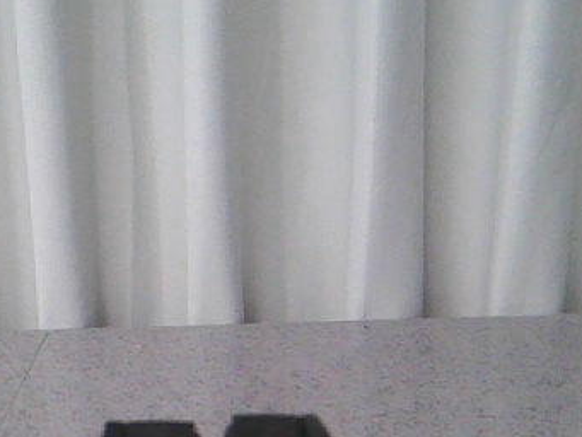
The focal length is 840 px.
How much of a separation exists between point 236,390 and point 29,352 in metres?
0.185

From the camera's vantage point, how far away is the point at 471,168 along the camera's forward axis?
2.423 ft

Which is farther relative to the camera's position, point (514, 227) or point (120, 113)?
point (514, 227)

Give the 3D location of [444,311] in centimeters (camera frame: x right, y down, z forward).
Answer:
(13.5, 8.3, 76.5)

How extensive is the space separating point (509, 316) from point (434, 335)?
8.4 cm

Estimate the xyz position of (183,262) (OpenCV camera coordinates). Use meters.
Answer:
(-0.093, 0.038, 0.721)

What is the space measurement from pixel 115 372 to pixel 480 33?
39.4cm

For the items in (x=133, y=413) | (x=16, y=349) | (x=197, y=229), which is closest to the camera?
(x=133, y=413)

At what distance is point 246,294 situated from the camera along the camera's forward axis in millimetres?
744

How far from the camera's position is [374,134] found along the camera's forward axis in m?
0.701

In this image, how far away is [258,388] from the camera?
0.599 meters

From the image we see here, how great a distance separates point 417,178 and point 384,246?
6.3cm

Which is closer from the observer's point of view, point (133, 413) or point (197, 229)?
point (133, 413)

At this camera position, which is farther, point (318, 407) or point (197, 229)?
point (197, 229)

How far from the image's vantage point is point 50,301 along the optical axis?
708 mm

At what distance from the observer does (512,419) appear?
56.1 cm

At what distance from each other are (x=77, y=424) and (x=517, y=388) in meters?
0.305

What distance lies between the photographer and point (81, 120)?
68.3cm

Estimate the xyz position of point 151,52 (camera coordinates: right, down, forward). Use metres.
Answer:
(-0.113, -0.134, 0.677)

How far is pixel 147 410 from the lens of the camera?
564 millimetres

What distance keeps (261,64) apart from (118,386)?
28.6cm

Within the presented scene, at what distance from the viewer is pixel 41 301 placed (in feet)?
2.323

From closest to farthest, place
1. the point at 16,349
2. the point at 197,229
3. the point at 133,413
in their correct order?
the point at 133,413
the point at 16,349
the point at 197,229
